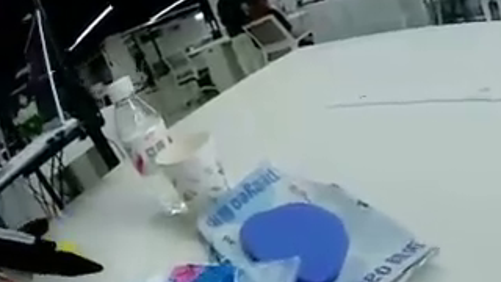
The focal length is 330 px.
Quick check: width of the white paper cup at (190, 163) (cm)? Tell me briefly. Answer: The width across the white paper cup at (190, 163) works out to 5.6 cm.
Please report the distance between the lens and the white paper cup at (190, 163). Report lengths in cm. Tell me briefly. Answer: Measured from the camera, the white paper cup at (190, 163) is 32.0 cm away.
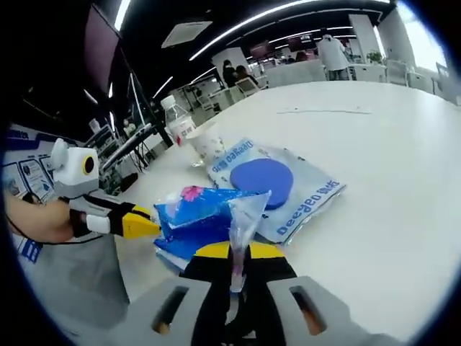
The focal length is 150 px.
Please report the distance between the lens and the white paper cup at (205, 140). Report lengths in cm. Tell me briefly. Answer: Measured from the camera, the white paper cup at (205, 140) is 26.9 cm away.
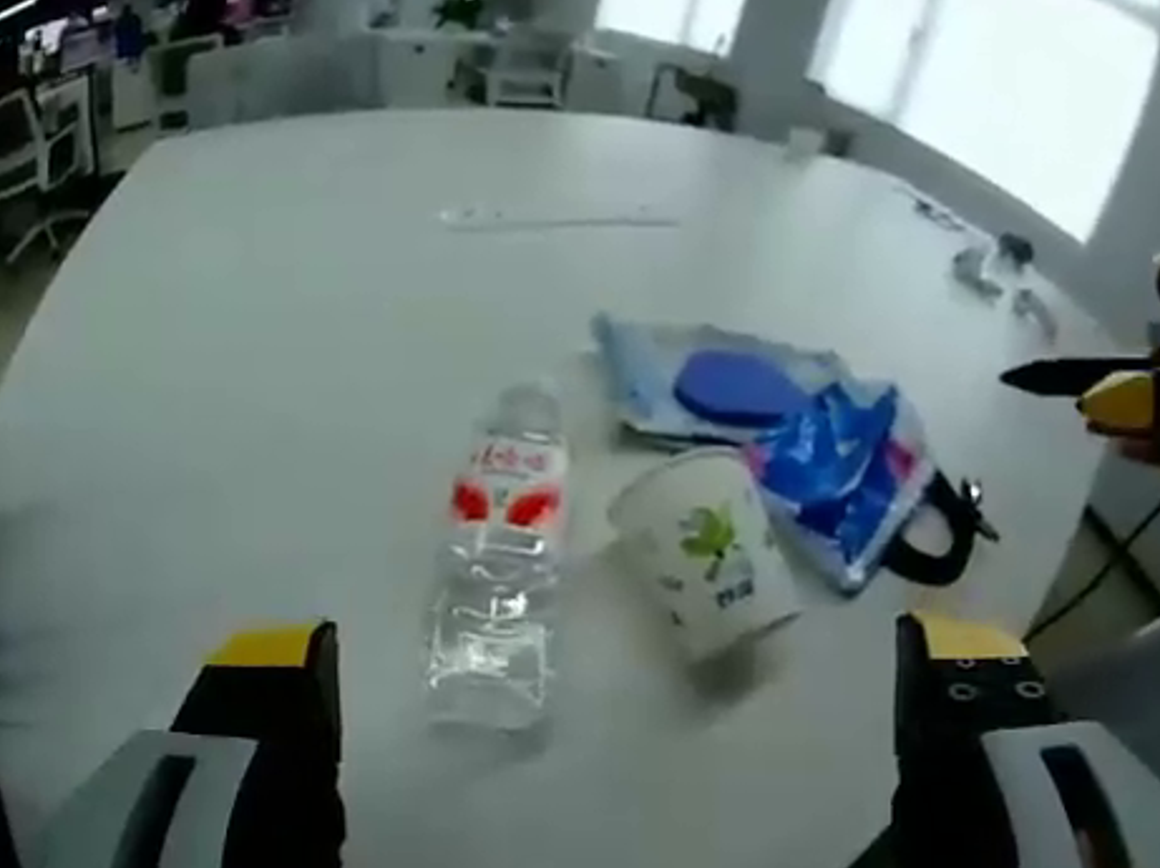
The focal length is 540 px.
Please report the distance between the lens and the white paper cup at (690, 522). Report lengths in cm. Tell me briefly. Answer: Measured from the camera, the white paper cup at (690, 522) is 21.7 cm away.
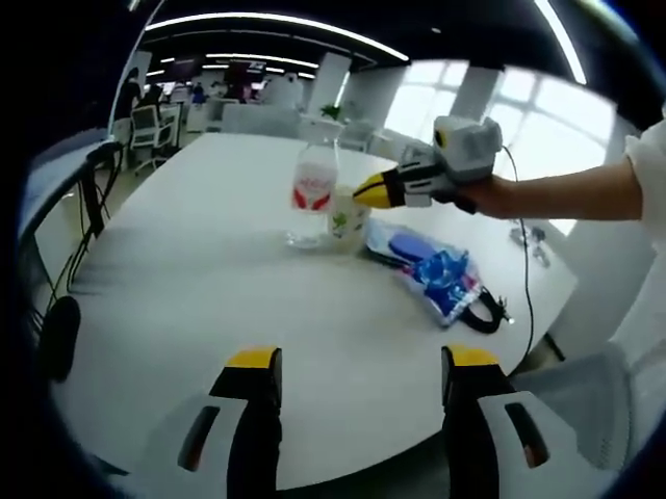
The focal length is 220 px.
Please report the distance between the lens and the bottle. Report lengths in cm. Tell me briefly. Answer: Measured from the camera, the bottle is 24.9 cm away.
